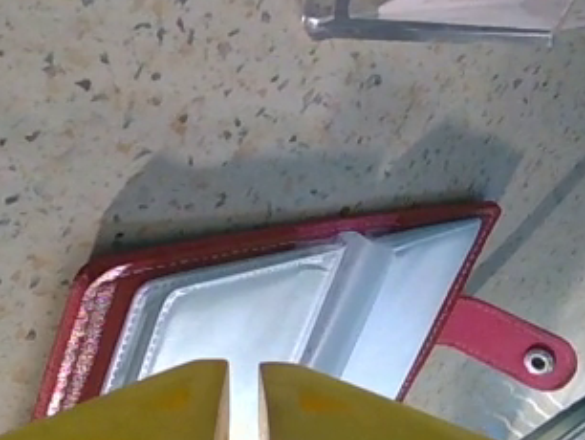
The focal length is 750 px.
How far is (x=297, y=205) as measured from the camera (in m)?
0.172

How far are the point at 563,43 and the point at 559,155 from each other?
0.060 meters

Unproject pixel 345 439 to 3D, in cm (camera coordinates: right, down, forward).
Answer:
(0.5, 2.0, 7.3)

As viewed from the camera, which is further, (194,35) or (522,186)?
(522,186)

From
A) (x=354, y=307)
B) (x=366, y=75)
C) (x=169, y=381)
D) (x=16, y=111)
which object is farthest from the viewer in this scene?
(x=354, y=307)

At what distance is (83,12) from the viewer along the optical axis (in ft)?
0.342

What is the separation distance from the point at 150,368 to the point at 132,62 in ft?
0.213

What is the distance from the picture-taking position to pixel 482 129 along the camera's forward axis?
21.9 cm

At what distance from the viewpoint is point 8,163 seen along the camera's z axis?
0.110 m

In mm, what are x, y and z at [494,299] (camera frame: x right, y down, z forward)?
(80, 31, 311)

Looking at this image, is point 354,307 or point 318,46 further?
point 354,307

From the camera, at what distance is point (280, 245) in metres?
0.168

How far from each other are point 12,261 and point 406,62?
0.098 metres

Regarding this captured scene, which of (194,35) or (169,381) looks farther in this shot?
(194,35)

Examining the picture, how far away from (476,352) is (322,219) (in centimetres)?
12.4

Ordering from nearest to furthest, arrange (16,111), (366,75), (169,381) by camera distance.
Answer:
(169,381), (16,111), (366,75)

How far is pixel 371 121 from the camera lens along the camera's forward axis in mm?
175

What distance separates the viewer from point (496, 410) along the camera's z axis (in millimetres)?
411

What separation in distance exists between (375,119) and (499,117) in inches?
2.50

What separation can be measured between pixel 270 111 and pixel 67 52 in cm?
5.0

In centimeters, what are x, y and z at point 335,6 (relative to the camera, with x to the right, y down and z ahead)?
(0.8, -4.2, 14.2)

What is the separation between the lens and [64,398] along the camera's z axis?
141 millimetres

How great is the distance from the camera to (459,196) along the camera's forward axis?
9.18 inches
